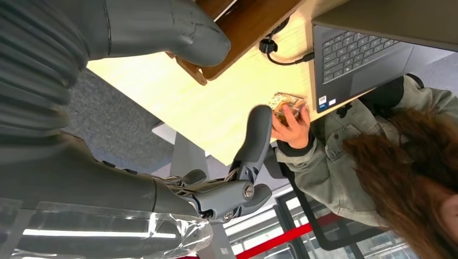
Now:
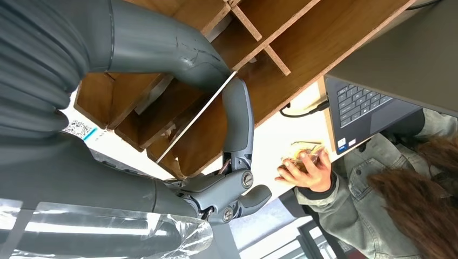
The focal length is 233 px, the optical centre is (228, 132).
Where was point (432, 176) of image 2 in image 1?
[401, 143]
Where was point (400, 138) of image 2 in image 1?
[379, 109]
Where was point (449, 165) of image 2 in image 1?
[416, 135]
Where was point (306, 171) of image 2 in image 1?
[287, 124]
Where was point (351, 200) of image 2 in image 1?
[325, 161]
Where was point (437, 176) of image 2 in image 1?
[405, 144]
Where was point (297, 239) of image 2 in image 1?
[273, 208]
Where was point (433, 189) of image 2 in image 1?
[399, 155]
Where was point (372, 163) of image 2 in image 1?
[349, 129]
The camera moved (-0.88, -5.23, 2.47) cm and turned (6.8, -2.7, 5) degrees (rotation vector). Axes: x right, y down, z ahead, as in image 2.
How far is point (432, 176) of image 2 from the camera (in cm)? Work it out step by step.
Match in image 1: (401, 143)
Lens distortion: small
Without the rotation = (401, 143) rotated by (-6.8, 2.7, -5) degrees = (422, 155)
Parallax in y = 155 - 176 = -21 px
Pixels from centre = 155 - 132 = 23 px
Depth = (focal length * move down - pixels from centre * move ahead) / parallax = (233 * (-5.23) - 23 * 2.47) / (-21) = (-1218.59 - 56.81) / (-21) = -1275.4 / (-21) = 60.7 cm
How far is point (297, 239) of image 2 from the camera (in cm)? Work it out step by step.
Match in image 1: (273, 208)
Lens distortion: small
Without the rotation = (273, 208) rotated by (-6.8, 2.7, -5) degrees = (295, 236)
Parallax in y = 236 - 239 = -3 px, too small to triangulate
Depth by eye ~ 418.3 cm
